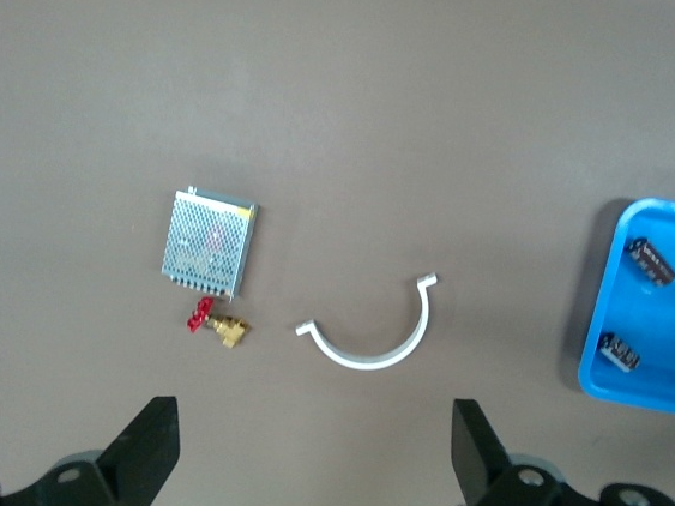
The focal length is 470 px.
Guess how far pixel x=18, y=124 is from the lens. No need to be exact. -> Approx. 0.63 m
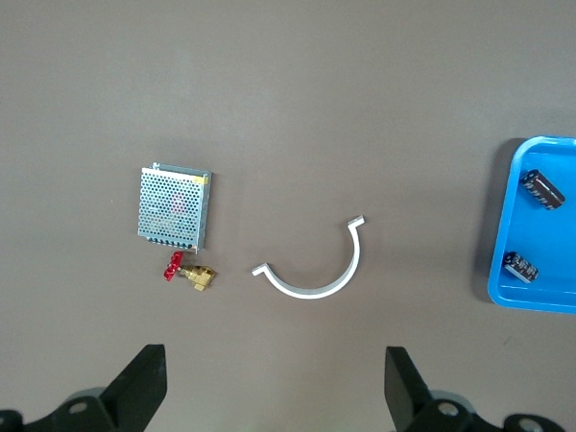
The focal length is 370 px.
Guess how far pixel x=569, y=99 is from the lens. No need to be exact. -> Approx. 0.53 m
